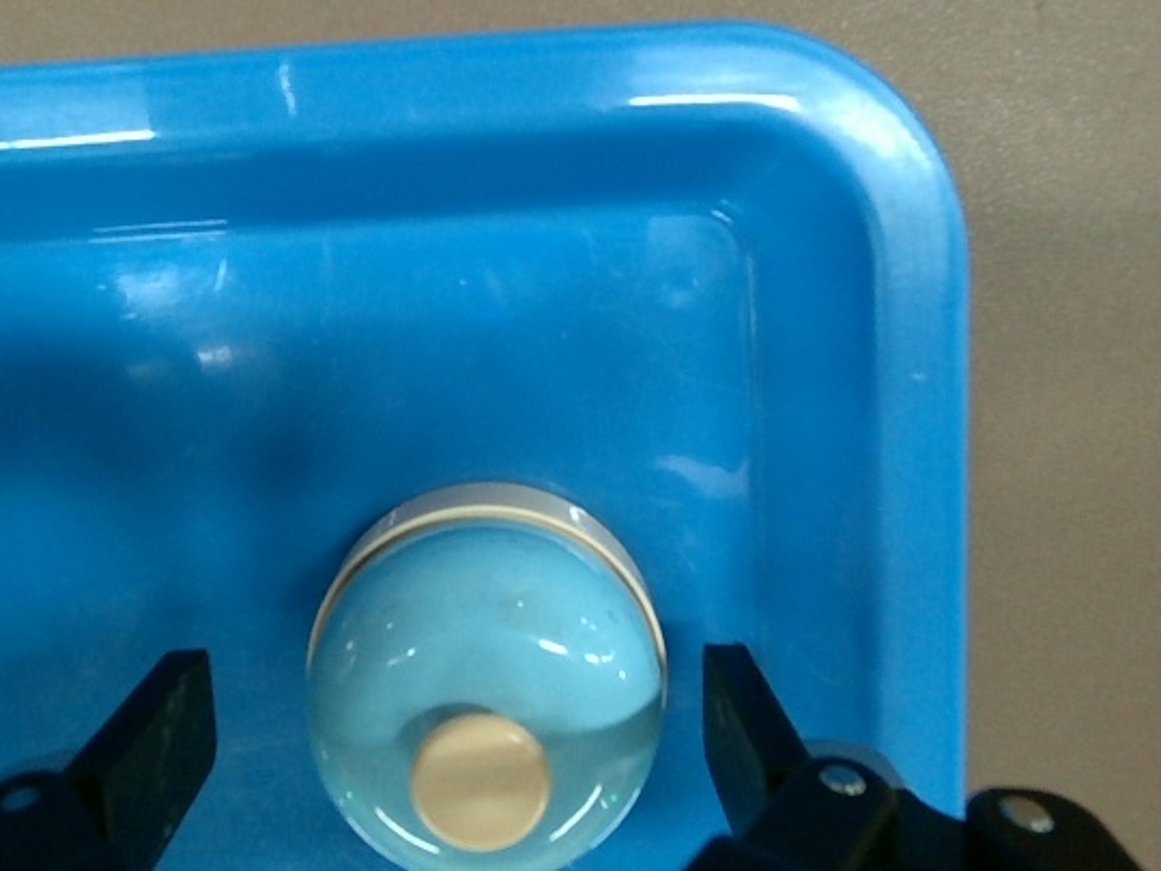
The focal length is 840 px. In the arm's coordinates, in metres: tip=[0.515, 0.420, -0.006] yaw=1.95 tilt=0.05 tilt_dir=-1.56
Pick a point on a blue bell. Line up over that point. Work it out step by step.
Blue bell: pixel (482, 669)
Spot straight below the gripper: (457, 661)
Offset right in the image ≈ 0.008 m
Offset up in the image ≈ 0.018 m
Image right, in the arm's axes = (cos(yaw), sin(yaw)) = (cos(1.95), sin(1.95)) = (-0.370, 0.929)
Image up, in the arm's axes = (-sin(yaw), cos(yaw)) = (-0.929, -0.370)
Move = offset right × image right + offset up × image up = 0.008 × (-0.370, 0.929) + 0.018 × (-0.929, -0.370) = (-0.020, 0.001) m
Target = tip + move = (0.515, 0.420) + (-0.020, 0.001) = (0.495, 0.421) m
Distance to move = √((-0.020)² + 0.001²) = 0.02002 m
Lined up before moving (within 0.02 m)? 0.02002 ≥ 0.02, so no
